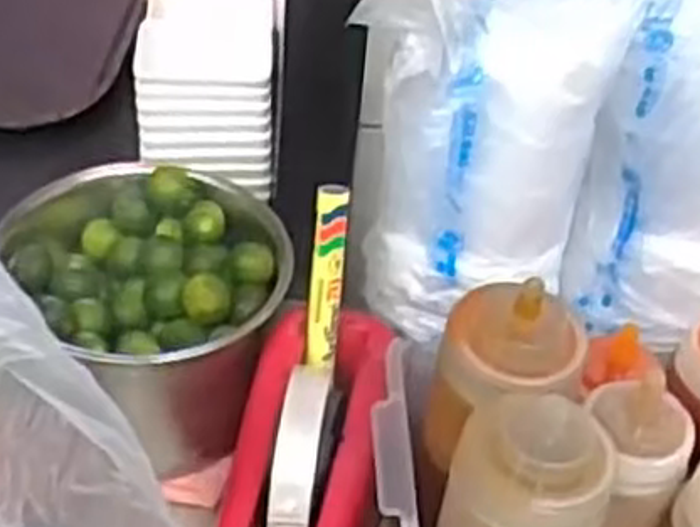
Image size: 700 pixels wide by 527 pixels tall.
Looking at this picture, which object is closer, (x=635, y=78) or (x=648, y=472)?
(x=648, y=472)

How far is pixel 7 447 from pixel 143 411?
8.72 inches

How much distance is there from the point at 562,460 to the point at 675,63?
188 millimetres

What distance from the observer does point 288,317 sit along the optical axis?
0.598 metres

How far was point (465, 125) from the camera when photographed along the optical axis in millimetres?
536

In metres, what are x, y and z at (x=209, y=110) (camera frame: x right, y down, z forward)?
(-0.084, -0.091, 0.694)

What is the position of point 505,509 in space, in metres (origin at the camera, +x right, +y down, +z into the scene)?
(0.062, 0.097, 0.458)

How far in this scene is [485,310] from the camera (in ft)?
1.678

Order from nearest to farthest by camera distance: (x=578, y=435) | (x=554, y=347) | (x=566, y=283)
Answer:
1. (x=578, y=435)
2. (x=554, y=347)
3. (x=566, y=283)

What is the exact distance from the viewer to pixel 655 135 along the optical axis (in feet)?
1.792

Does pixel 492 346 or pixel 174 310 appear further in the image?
pixel 174 310

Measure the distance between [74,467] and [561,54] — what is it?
0.282 metres

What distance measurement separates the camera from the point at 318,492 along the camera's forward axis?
1.755 ft

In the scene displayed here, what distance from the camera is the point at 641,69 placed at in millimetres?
530

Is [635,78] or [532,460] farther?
[635,78]

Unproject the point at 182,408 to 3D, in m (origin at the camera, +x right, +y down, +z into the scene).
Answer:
(-0.088, 0.076, 0.607)

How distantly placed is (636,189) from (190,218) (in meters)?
0.239

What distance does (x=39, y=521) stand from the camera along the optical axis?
383mm

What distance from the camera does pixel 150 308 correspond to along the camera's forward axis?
609mm

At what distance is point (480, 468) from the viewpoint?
460 millimetres

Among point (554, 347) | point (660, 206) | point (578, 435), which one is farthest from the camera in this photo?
point (660, 206)

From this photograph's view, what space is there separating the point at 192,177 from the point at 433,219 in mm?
150
